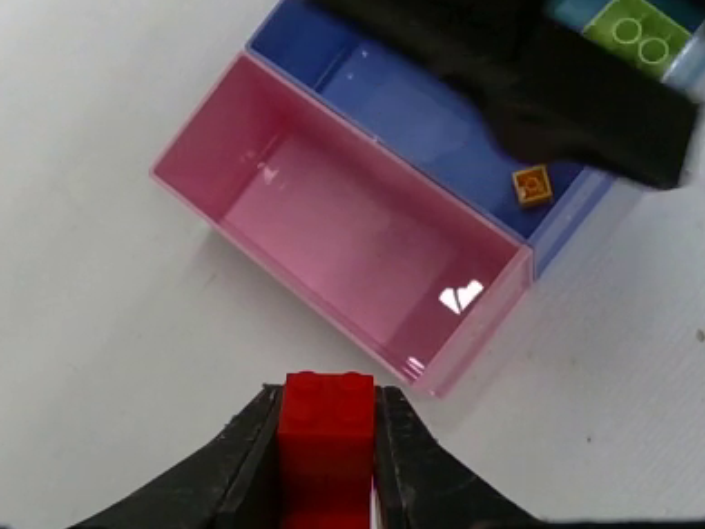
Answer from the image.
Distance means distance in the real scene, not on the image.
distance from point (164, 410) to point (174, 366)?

about 2.5 centimeters

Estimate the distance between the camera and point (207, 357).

about 38.7 centimeters

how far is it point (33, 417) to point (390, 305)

about 22.0 centimeters

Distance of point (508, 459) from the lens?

about 33.4 centimeters

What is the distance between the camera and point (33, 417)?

about 40.6 centimeters

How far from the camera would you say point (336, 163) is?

about 38.9 centimeters

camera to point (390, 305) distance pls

about 36.4 centimeters

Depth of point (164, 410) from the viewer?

about 38.6 centimeters

